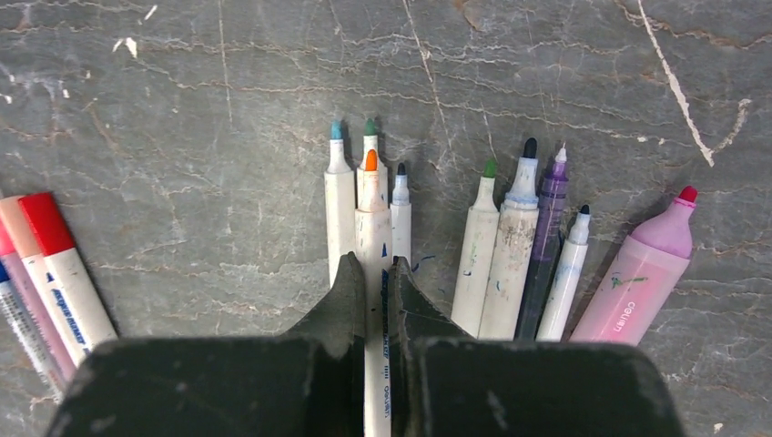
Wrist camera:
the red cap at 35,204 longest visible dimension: 0.03 m
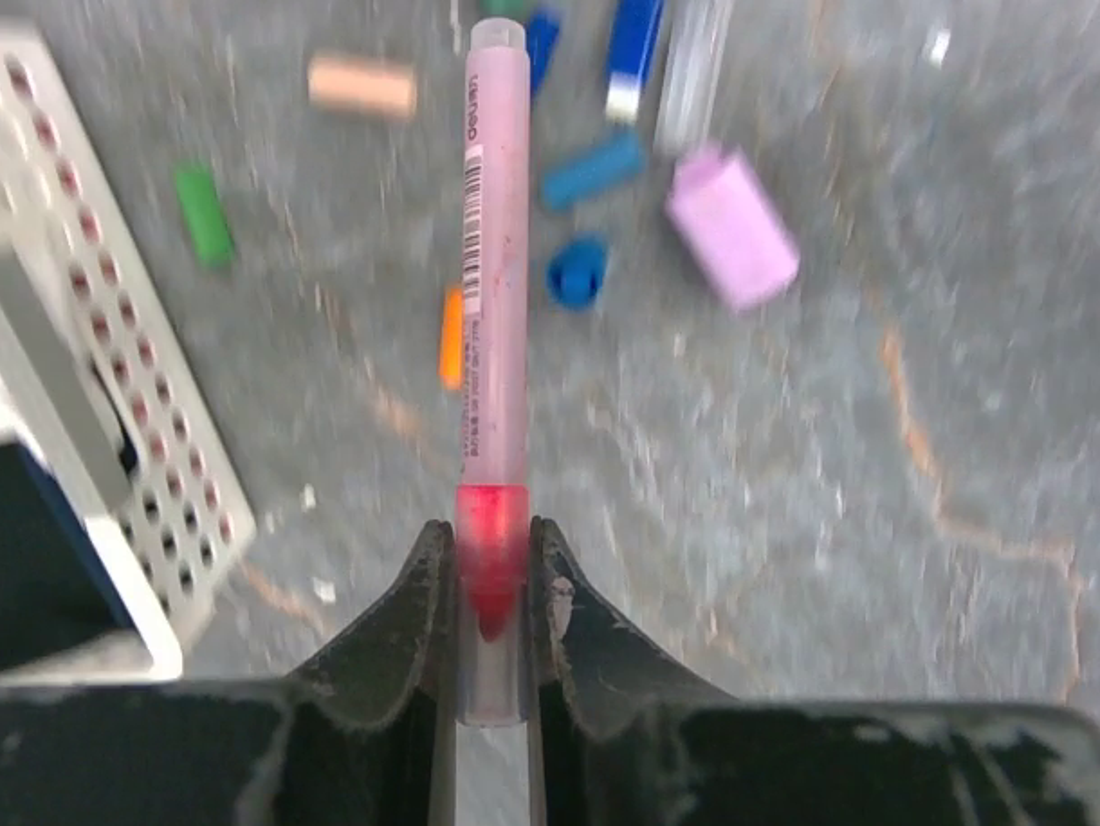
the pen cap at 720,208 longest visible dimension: 0.05 m
